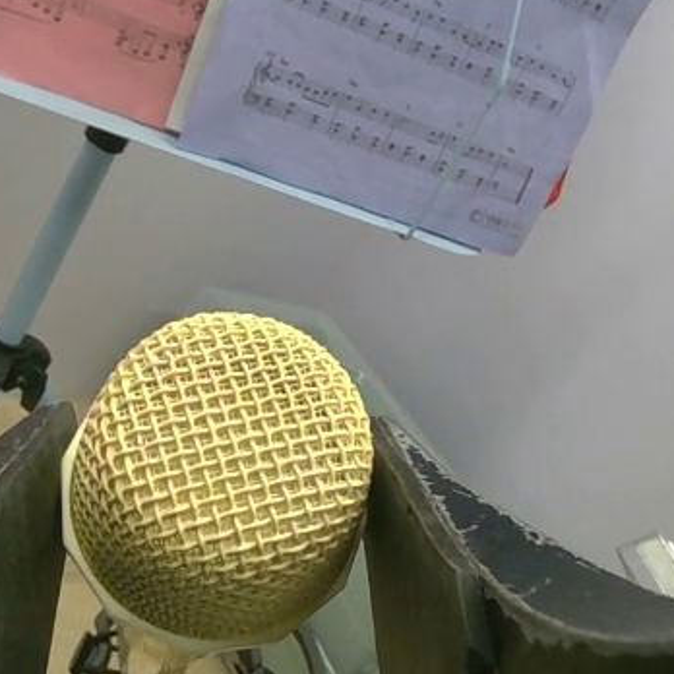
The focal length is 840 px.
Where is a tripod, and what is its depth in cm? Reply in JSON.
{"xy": [8, 359], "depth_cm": 51.1}
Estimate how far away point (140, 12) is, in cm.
39.0
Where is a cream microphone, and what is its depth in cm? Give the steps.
Location: (219, 450)
Edge pixels: (71, 558), (364, 411)
Apparent size = √((364 − 71)² + (558 − 411)²) = 328 px
Real size ≈ 4.8 cm
Depth = focal length × real size / apparent size = 840 × 4.8 / 328 = 12.3 cm
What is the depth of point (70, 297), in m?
0.86
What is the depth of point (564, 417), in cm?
80.0
